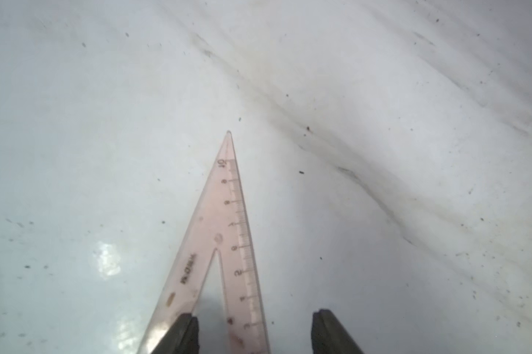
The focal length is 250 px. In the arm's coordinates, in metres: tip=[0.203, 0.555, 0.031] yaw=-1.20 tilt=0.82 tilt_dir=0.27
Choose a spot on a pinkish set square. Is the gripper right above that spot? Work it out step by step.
Pinkish set square: pixel (229, 213)
Going straight down, the gripper lands at: (252, 320)
Error right in the picture ≈ -0.012 m
Error up in the picture ≈ 0.042 m
Picture right, in the arm's axes = (cos(yaw), sin(yaw)) = (cos(-1.20), sin(-1.20)) = (0.362, -0.932)
Picture up, in the arm's axes = (-sin(yaw), cos(yaw)) = (0.932, 0.362)
Move = error right * picture right + error up * picture up = -0.012 * (0.362, -0.932) + 0.042 * (0.932, 0.362) = (0.035, 0.026) m
New position = tip + move = (0.203, 0.555) + (0.035, 0.026) = (0.238, 0.581) m
Distance to move = sqrt(0.035^2 + 0.026^2) = 0.044 m
Lined up (within 0.02 m)? 0.044 >= 0.02, so no
